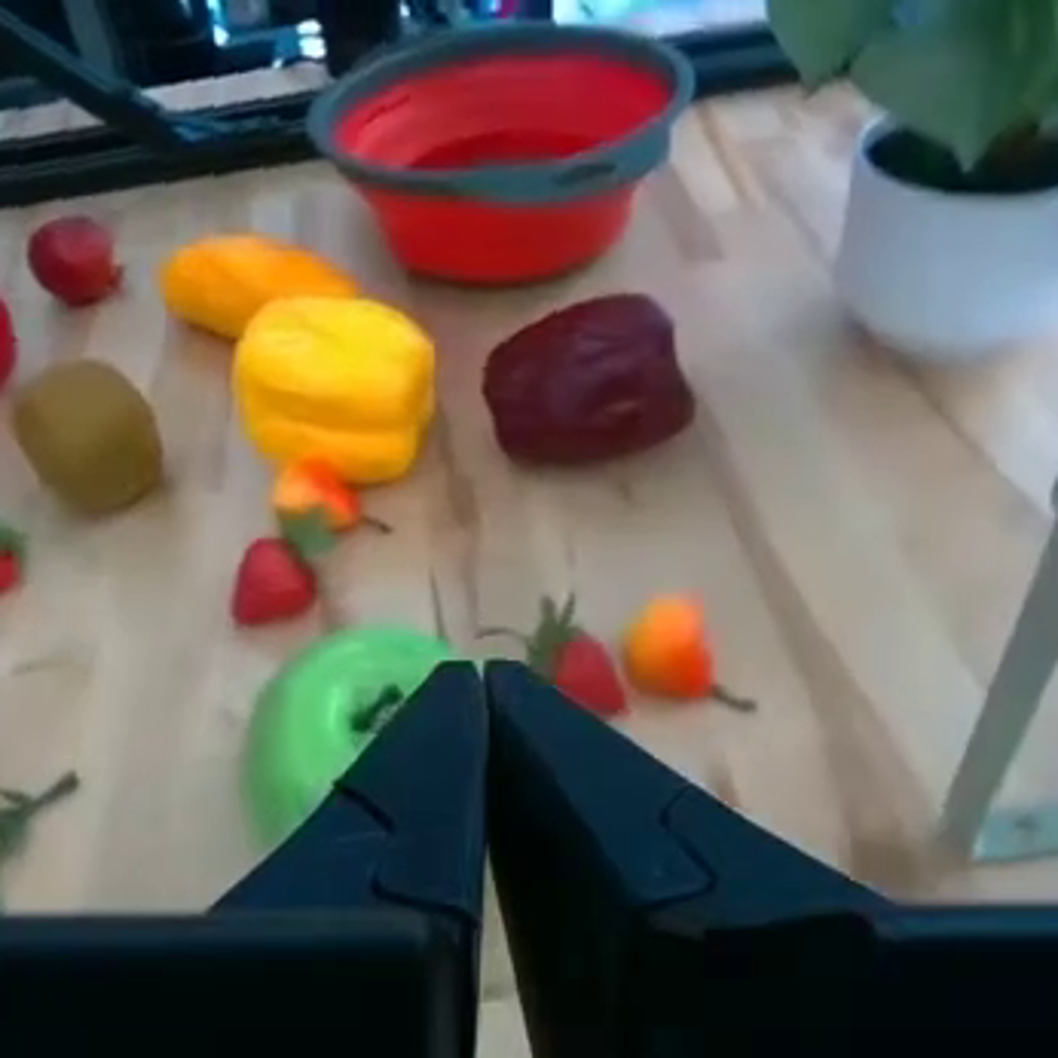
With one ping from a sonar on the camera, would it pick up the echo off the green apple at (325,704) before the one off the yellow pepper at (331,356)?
Yes.

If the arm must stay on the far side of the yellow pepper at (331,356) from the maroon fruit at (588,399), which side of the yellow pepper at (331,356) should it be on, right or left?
Left.

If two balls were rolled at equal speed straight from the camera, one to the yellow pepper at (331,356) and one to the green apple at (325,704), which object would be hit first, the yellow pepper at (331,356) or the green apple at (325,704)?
The green apple.

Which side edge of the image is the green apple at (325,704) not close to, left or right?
Right.

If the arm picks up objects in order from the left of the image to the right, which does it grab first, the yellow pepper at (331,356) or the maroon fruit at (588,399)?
The yellow pepper.

